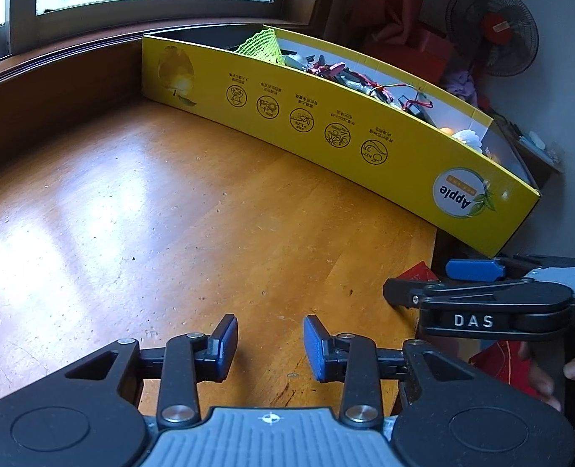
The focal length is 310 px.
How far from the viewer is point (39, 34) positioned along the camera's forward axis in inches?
11.00

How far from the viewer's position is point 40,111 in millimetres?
276

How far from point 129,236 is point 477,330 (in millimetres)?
242

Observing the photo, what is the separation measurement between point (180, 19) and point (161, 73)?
0.240 m

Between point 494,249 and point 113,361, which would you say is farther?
point 494,249

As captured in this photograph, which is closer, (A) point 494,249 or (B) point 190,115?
(A) point 494,249

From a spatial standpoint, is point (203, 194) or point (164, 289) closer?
point (164, 289)

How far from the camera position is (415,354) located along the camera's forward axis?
8.6cm

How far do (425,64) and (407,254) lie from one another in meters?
1.094

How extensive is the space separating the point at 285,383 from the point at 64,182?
0.840 ft

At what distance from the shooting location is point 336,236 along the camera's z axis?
0.874 ft

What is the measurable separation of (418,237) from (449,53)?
1.177 metres

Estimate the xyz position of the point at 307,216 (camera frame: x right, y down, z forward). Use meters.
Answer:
(0.017, -0.015, 0.276)

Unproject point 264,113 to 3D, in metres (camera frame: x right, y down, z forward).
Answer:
(-0.025, -0.134, 0.332)

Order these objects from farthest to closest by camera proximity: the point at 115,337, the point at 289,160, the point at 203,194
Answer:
the point at 289,160, the point at 203,194, the point at 115,337

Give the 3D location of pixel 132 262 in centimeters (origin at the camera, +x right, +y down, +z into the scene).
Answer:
(-10.7, 2.0, 19.8)

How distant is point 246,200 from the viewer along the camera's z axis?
0.272 metres

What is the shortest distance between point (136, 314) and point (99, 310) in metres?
0.025

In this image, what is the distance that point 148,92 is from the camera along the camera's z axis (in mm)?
385

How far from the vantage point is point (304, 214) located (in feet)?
0.906

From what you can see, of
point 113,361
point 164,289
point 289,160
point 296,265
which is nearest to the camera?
point 113,361

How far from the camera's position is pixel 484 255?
1.004ft

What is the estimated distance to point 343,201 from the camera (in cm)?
30.5
